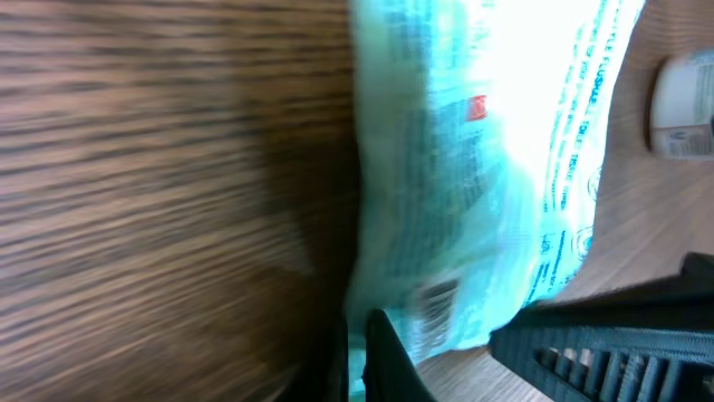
(1) Looking at this photo, is the spot at 230,48 or the spot at 580,360 farther from where the picture was taken? Reply in plain English.
Solution: It would be the spot at 580,360.
(2) Could you check if the spot at 334,37 is closer to the camera than 0.05 m?
Solution: no
(3) Estimate depth: the spot at 215,318. No need to be exact. Reply in plain English.
Solution: Roughly 0.08 m from the viewpoint.
(4) What is the distance between the camera and the spot at 466,151? No need to be exact. Reply in plain English.
Solution: The spot at 466,151 sits about 0.10 m away.
(5) depth from camera for the spot at 92,283
No need to be exact. Reply in plain English.
Solution: Roughly 0.06 m from the viewpoint.
(6) What's the camera's distance to the spot at 659,219? No need to be exact. Reply in plain English.
Solution: The camera is 0.27 m from the spot at 659,219.
(7) How distant is the spot at 230,48 from the spot at 659,219? No need to be exact. Reply in plain English.
Solution: It comes to 0.33 m.
